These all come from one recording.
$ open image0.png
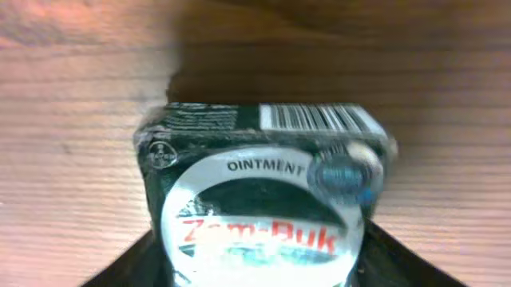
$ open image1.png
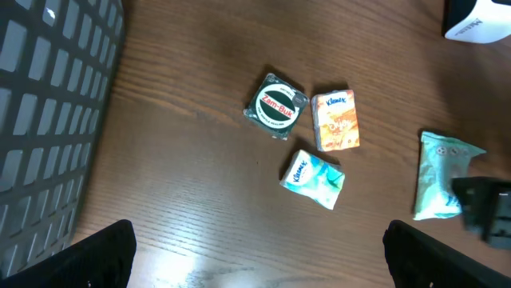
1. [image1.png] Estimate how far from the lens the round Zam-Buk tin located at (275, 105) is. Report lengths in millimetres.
324 mm
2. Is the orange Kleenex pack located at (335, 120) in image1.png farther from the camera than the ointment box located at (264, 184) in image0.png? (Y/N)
Y
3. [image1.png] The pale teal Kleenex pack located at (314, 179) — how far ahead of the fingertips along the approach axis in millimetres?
200 mm
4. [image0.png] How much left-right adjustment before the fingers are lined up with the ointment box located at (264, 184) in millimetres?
right: 3 mm
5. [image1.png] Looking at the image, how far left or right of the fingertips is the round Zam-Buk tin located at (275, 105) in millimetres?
right: 22 mm
